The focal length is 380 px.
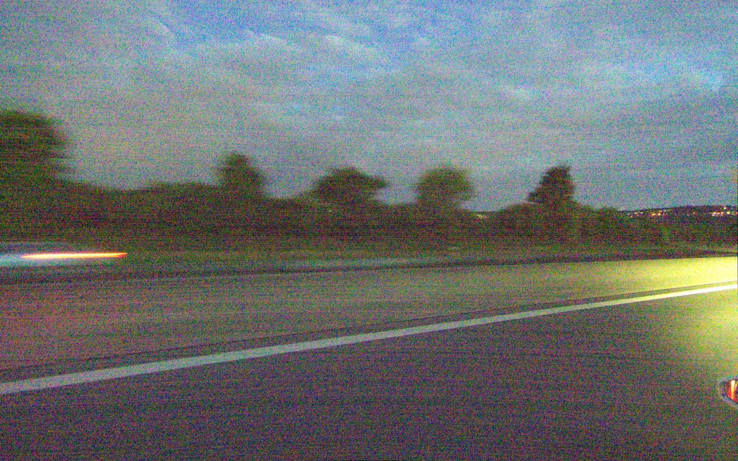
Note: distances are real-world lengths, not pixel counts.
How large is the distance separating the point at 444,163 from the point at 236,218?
67.1ft

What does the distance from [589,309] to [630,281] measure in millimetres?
3766

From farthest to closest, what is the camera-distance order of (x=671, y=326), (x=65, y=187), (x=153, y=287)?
(x=65, y=187) → (x=671, y=326) → (x=153, y=287)

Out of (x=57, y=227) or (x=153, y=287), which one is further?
(x=57, y=227)

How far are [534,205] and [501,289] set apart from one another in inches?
1606

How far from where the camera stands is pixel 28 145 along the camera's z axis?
21763mm

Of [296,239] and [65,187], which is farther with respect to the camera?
[296,239]

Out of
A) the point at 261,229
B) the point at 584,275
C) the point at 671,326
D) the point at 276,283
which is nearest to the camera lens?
the point at 276,283

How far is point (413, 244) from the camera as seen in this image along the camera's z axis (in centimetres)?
3484

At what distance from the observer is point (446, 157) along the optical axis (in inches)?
1467

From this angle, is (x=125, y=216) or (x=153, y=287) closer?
(x=153, y=287)

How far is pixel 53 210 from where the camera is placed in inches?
899

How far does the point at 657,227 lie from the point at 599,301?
210 ft

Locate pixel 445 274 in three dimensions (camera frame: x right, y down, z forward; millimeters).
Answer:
(1342, 732, 6929)

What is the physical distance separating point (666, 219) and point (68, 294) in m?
77.4

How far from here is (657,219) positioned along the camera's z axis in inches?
2455

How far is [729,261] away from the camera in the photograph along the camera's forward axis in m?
13.3

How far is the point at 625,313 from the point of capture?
23.6ft

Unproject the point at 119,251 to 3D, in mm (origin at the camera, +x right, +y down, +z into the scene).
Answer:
(-9761, 693, 14624)

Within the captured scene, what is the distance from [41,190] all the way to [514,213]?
136 feet

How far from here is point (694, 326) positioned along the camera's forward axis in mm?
6185

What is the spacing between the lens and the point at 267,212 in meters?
29.7

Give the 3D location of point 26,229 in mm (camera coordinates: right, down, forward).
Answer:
(-20236, -184, 22201)
